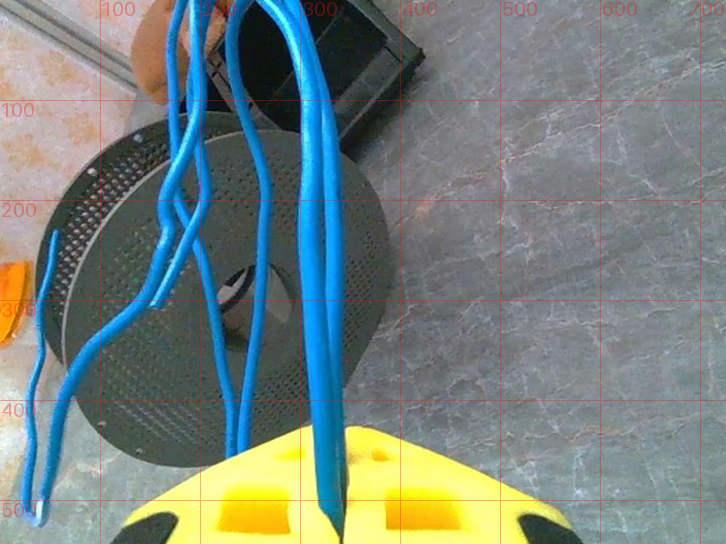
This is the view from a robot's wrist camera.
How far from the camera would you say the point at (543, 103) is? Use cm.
About 34.9 centimeters.
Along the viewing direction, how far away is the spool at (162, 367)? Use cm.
About 27.3 centimeters.
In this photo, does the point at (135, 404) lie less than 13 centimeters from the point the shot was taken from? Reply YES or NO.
NO.
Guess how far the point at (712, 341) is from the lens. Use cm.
About 25.4 centimeters.
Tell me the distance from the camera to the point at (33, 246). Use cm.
About 74.3 centimeters.
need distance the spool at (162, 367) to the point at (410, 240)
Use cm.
About 18.7 centimeters.
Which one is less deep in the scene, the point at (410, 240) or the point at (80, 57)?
The point at (410, 240).
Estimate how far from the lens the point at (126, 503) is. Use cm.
About 49.1 centimeters.
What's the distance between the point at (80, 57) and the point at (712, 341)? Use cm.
About 88.2 centimeters.
